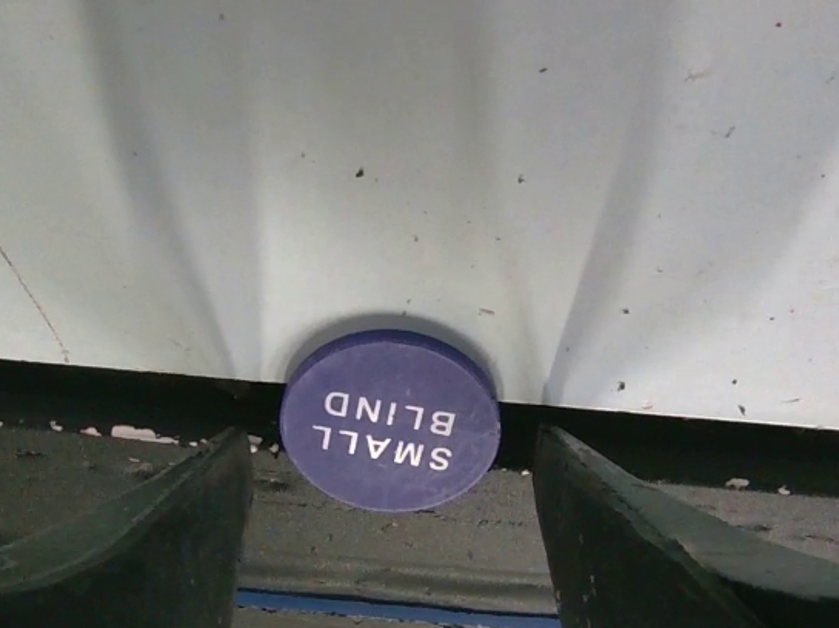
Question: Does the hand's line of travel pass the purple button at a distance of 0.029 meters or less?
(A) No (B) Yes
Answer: B

